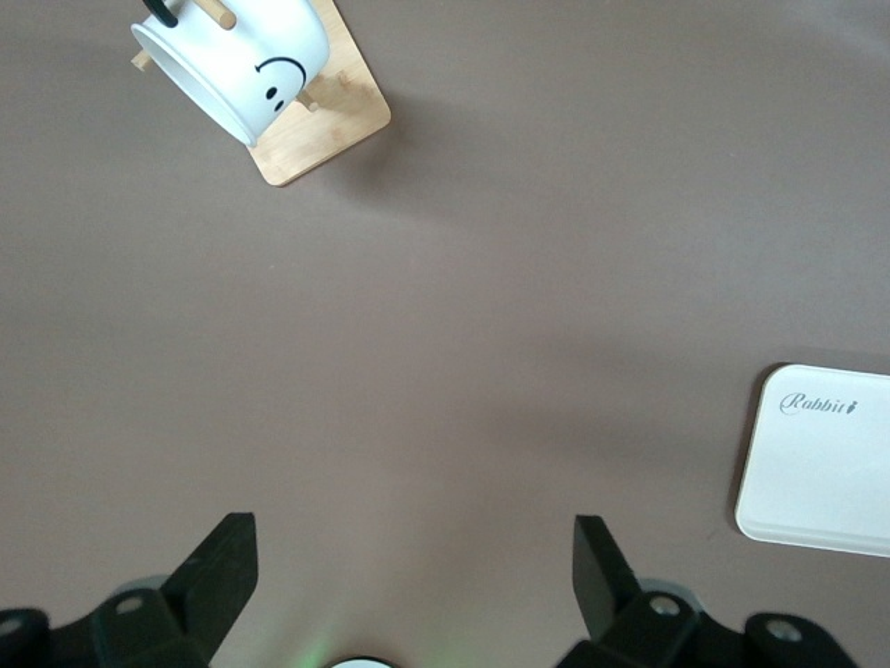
> How far to the left or right of where the gripper is pointing is the cup seen at (242, 63)?
A) left 11.5 cm
B) right 11.5 cm
A
> in the cam frame, jaws up or down toward the cup seen at (242, 63)
A) up
B) down
A
> What's the along-axis gap between the gripper tips and the cup seen at (242, 63)?
A) 44.9 cm
B) 28.3 cm
C) 17.8 cm
C
